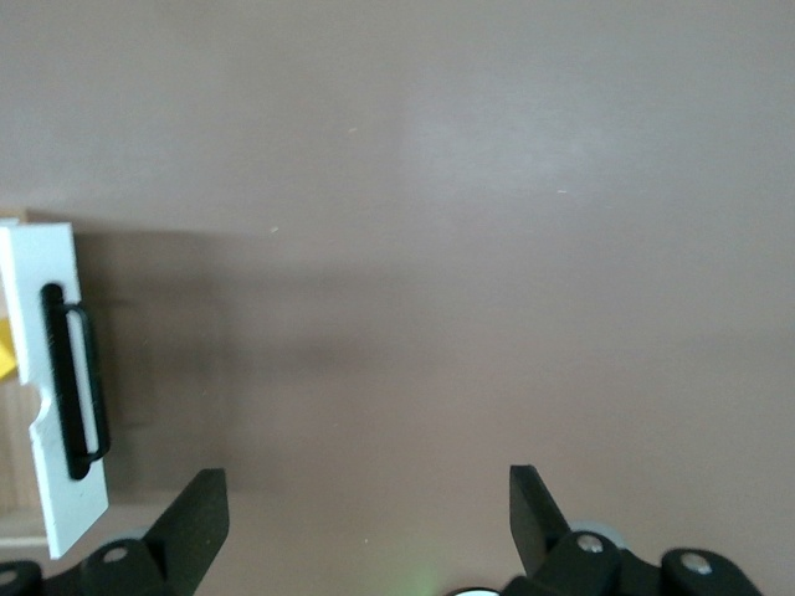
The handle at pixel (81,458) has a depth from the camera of 0.472m.
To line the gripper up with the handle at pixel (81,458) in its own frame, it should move 0.303m to the left and 0.133m down.
